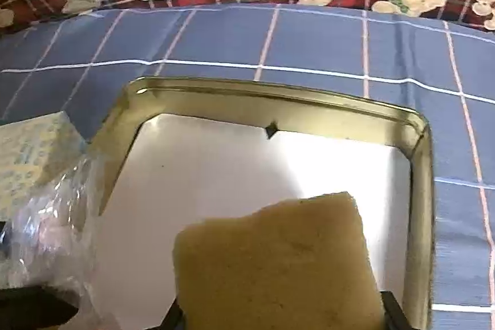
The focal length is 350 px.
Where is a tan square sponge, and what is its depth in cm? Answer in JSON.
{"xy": [278, 292], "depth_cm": 10.2}
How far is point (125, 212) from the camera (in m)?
0.212
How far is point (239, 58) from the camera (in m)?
0.289
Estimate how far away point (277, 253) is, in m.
0.106
